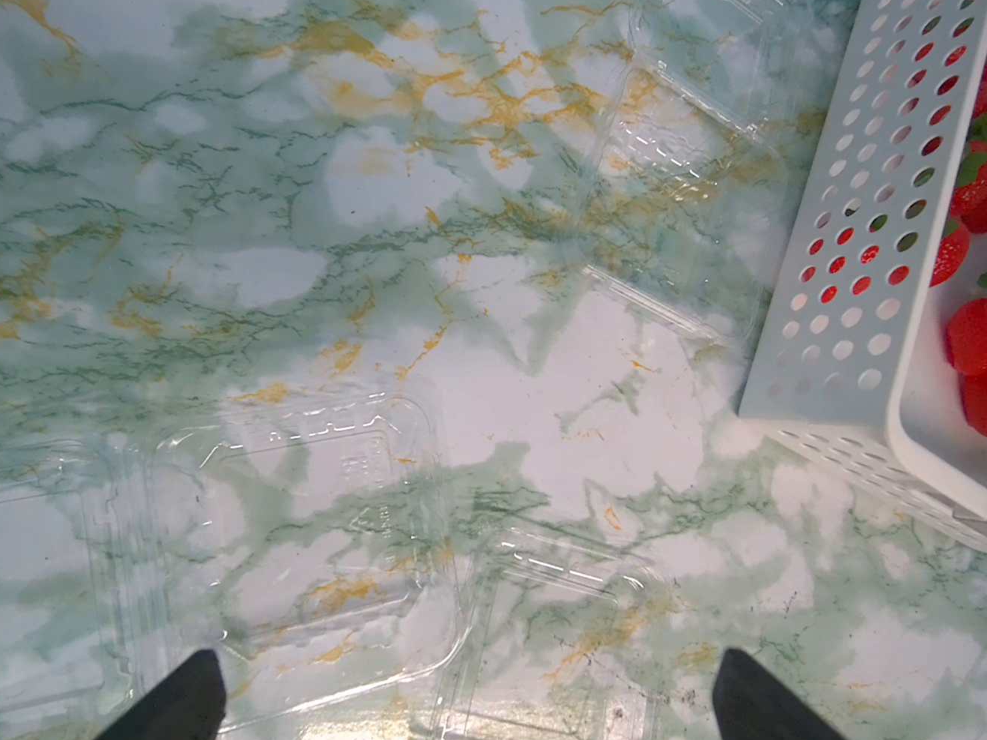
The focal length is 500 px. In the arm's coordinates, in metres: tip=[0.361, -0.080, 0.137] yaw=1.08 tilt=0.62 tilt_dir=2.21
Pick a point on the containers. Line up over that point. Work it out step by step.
Containers: at (322, 530)
Where the gripper would land: (372, 546)
Offset right in the picture ~ -0.021 m
Offset up in the picture ~ 0.007 m
Picture right, in the arm's axes = (cos(yaw), sin(yaw)) = (cos(1.08), sin(1.08)) = (0.471, 0.882)
Picture up, in the arm's axes = (-sin(yaw), cos(yaw)) = (-0.882, 0.471)
Move = offset right * picture right + offset up * picture up = -0.021 * (0.471, 0.882) + 0.007 * (-0.882, 0.471) = (-0.016, -0.015) m
Goal = tip + move = (0.361, -0.080) + (-0.016, -0.015) = (0.345, -0.095) m
Length of the move = sqrt((-0.016)**2 + (-0.015)**2) = 0.022 m
Already lined up (within 0.02 m)? 0.022 >= 0.02, so no
